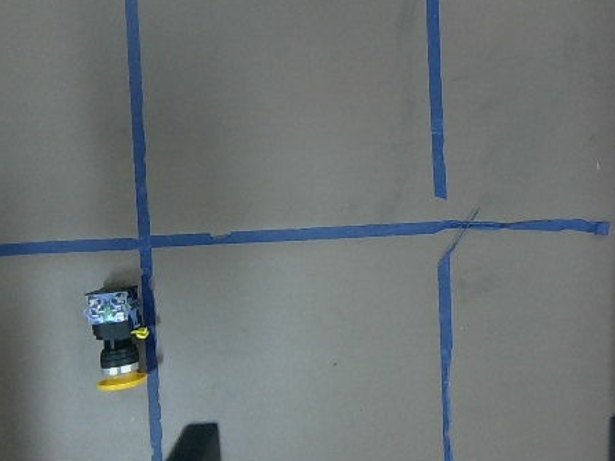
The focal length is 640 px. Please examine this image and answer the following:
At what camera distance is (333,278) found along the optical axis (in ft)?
1.727

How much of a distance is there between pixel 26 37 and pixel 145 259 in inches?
7.99

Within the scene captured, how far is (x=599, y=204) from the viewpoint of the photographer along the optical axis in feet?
1.646

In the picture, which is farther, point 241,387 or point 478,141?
point 241,387

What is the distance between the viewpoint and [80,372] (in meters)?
0.553

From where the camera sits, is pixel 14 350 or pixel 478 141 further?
pixel 14 350

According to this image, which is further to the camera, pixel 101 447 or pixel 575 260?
pixel 101 447

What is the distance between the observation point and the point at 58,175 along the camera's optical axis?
1.770 feet

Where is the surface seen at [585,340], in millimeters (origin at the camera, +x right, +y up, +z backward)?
(228, -91, -512)

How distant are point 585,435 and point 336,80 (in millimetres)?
357

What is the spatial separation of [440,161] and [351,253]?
0.344ft

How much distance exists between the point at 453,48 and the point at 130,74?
0.262 metres

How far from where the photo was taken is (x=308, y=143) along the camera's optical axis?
1.702 feet

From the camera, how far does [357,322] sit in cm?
52.8

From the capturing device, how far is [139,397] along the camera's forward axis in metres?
0.550

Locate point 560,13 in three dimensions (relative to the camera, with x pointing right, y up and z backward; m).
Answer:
(0.203, 0.175, -0.492)

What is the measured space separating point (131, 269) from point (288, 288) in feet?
0.426

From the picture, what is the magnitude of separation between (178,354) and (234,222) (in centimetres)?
12.0

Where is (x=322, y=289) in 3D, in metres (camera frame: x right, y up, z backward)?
(0.013, -0.048, -0.528)

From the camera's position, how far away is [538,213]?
0.507m

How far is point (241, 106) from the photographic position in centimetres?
52.1
